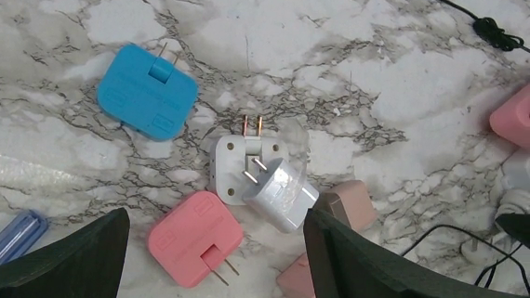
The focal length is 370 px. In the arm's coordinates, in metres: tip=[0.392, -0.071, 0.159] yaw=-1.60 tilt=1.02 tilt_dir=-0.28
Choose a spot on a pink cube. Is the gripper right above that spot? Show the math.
Pink cube: pixel (295, 281)
Spot straight below the gripper: (160, 214)
Offset right in the image ~ 0.107 m
Offset up in the image ~ -0.055 m
Image right, in the arm's axes = (cos(yaw), sin(yaw)) = (cos(-1.60), sin(-1.60)) = (-0.029, -1.000)
Image up, in the arm's axes = (-sin(yaw), cos(yaw)) = (1.000, -0.029)
Move = offset right * image right + offset up * image up = 0.107 * (-0.029, -1.000) + (-0.055) * (1.000, -0.029) = (-0.058, -0.105) m
New position = tip + move = (0.392, -0.071) + (-0.058, -0.105) = (0.334, -0.176) m
Distance to move = sqrt((-0.058)**2 + (-0.105)**2) = 0.120 m
Lined up (within 0.02 m)? 0.120 >= 0.02, so no
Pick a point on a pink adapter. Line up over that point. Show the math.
Pink adapter: pixel (198, 233)
Spot straight below the gripper: (160, 214)
Offset right in the image ~ 0.027 m
Offset up in the image ~ -0.015 m
Image right, in the arm's axes = (cos(yaw), sin(yaw)) = (cos(-1.60), sin(-1.60)) = (-0.029, -1.000)
Image up, in the arm's axes = (-sin(yaw), cos(yaw)) = (1.000, -0.029)
Move = offset right * image right + offset up * image up = 0.027 * (-0.029, -1.000) + (-0.015) * (1.000, -0.029) = (-0.016, -0.027) m
New position = tip + move = (0.392, -0.071) + (-0.016, -0.027) = (0.376, -0.098) m
Distance to move = sqrt((-0.016)**2 + (-0.027)**2) = 0.031 m
Lined up already (within 0.02 m)? 0.031 >= 0.02, so no
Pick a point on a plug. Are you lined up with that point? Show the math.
Plug: pixel (271, 191)
Spot straight below the gripper: (160, 214)
Offset right in the image ~ 0.074 m
Offset up in the image ~ 0.016 m
Image right, in the arm's axes = (cos(yaw), sin(yaw)) = (cos(-1.60), sin(-1.60)) = (-0.029, -1.000)
Image up, in the arm's axes = (-sin(yaw), cos(yaw)) = (1.000, -0.029)
Move = offset right * image right + offset up * image up = 0.074 * (-0.029, -1.000) + 0.016 * (1.000, -0.029) = (0.014, -0.074) m
New position = tip + move = (0.392, -0.071) + (0.014, -0.074) = (0.406, -0.145) m
Distance to move = sqrt(0.014**2 + (-0.074)**2) = 0.075 m
Lined up (within 0.02 m)? 0.075 >= 0.02, so no
